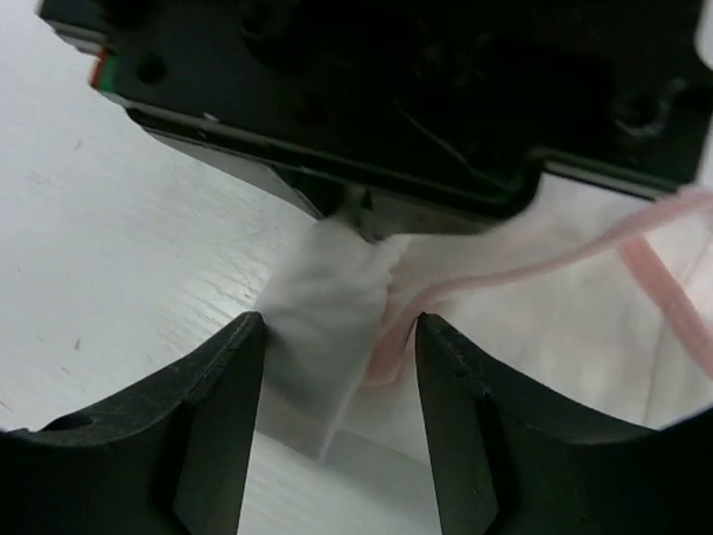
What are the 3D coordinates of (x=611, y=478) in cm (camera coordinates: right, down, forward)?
(2.2, 1.8, 4.7)

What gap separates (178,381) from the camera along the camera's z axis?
9.3 centimetres

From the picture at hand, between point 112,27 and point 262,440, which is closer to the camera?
point 112,27

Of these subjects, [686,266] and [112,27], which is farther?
[686,266]

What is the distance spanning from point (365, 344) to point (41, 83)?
0.135 m

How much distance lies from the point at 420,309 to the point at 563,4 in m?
0.120

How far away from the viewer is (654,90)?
5.3 cm

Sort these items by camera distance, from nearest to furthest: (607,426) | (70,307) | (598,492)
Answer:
(598,492) → (607,426) → (70,307)

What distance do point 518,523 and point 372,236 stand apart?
3.67 inches

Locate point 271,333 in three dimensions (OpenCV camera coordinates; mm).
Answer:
(-24, 19, 152)

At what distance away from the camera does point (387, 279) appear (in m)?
0.155

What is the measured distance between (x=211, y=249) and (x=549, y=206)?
0.108 m

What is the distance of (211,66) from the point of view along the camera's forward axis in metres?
0.063

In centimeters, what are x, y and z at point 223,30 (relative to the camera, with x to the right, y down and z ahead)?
(-1.6, -2.8, 6.2)

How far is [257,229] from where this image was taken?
0.564 ft

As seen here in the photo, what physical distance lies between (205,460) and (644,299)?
0.142m

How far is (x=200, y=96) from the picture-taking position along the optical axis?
2.50 inches

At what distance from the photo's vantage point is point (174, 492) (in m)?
0.072

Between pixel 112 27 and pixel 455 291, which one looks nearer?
pixel 112 27

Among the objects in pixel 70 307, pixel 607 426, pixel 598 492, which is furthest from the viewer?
pixel 70 307

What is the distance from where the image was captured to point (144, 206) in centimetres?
17.3

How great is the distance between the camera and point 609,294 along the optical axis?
16.9 cm

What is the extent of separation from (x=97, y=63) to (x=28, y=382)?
0.500 ft
